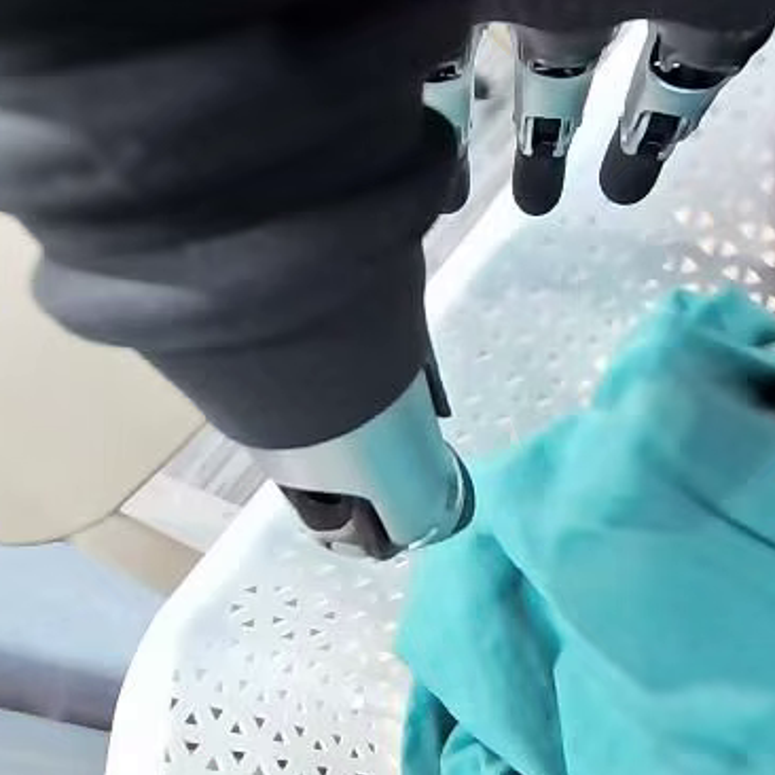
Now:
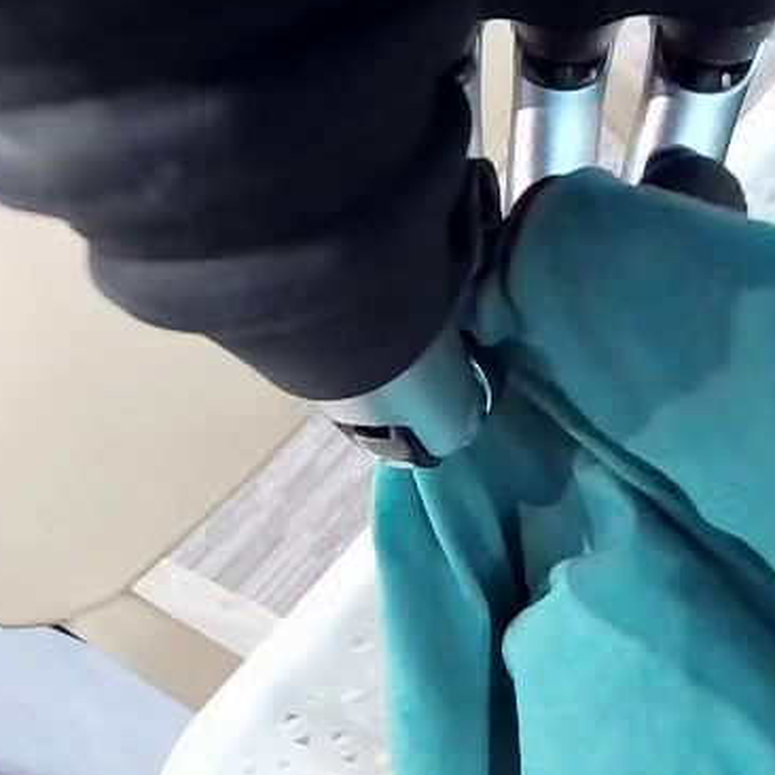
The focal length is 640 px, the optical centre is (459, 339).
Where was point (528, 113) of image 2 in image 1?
moved
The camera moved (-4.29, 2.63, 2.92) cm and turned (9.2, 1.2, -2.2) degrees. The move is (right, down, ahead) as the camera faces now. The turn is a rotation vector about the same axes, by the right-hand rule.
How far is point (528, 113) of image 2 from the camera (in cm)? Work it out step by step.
In image 1: it moved, so can't triangulate
Estimated depth ≈ 11.4 cm
